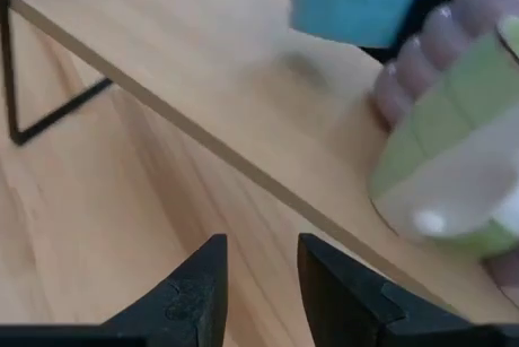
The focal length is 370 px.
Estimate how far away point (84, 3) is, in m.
0.23
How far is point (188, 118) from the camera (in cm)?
20.9
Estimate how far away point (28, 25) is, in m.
0.40
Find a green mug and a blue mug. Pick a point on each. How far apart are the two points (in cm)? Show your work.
Green mug: pixel (486, 168), depth ~ 15.3 cm
Blue mug: pixel (349, 10), depth ~ 23.0 cm
Difference in the image plane ~ 10.9 cm
Depth difference = 23.0 - 15.3 = 7.7 cm
Total distance = sqrt(difference in the image plane**2 + depth difference**2) = sqrt(10.9**2 + 7.7**2) = 13.3 cm
